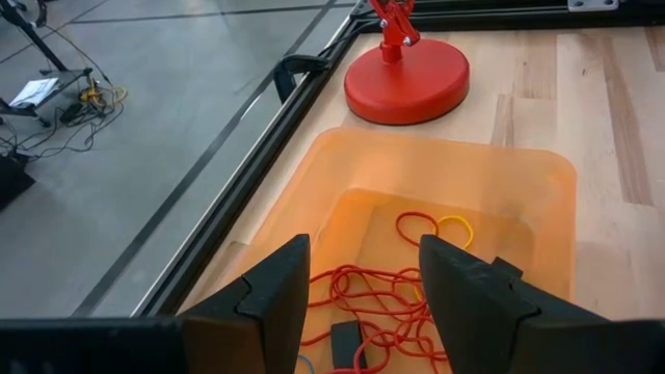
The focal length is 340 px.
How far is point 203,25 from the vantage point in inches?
122.99

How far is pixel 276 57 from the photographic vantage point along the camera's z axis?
7.949ft

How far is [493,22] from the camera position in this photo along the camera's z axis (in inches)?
17.76

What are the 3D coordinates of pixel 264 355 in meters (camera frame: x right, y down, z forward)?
(-0.013, 0.030, 0.060)

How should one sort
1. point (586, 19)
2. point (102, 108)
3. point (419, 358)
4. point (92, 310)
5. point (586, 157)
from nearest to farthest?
point (419, 358), point (586, 157), point (586, 19), point (92, 310), point (102, 108)

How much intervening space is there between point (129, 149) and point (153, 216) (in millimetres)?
690

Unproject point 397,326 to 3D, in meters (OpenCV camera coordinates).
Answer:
(0.043, 0.094, 0.231)

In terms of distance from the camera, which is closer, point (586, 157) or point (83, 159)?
point (586, 157)

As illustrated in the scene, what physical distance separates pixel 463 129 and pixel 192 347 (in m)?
0.353

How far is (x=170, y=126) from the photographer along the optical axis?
2.128 metres

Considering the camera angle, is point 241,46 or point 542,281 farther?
point 241,46

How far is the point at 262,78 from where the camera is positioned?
7.446 ft

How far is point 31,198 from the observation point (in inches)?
76.35

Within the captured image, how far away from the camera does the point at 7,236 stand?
1767 millimetres

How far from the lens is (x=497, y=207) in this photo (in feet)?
0.883

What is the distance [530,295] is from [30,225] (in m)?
2.409

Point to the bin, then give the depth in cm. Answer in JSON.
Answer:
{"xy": [540, 197], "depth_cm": 24.5}

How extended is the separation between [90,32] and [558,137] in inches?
181.73
